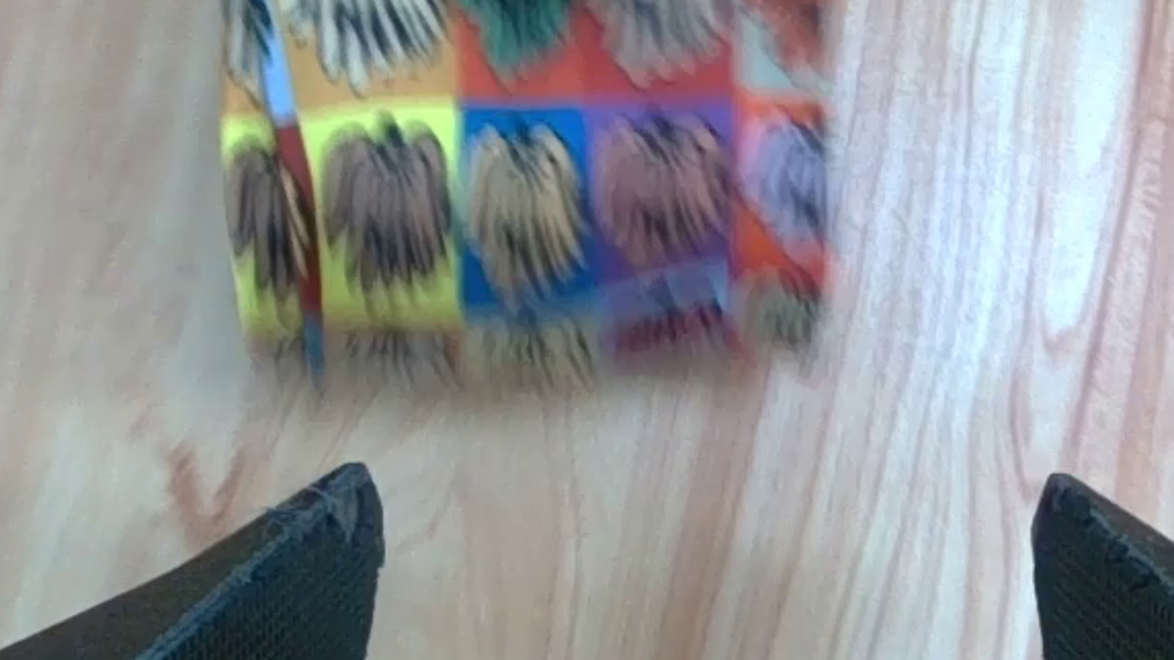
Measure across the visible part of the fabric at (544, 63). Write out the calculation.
Real span ≈ 7.3 cm
Edges: (221, 65), (826, 62)
Span in pixels = sqrt((826 - 221)^2 + (65 - 62)^2) = 605 px
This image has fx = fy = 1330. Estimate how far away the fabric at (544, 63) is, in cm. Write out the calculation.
Distance from the camera = focal length * real span / span in pixels = 1330 * 7.3 / 605 = 16.0 cm
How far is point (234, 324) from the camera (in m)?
0.20
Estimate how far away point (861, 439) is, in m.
0.21
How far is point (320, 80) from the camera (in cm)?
15.7
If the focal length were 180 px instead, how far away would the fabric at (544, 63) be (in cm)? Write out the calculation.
Distance from the camera = focal length * real span / span in pixels = 180 * 7.3 / 605 = 2.2 cm
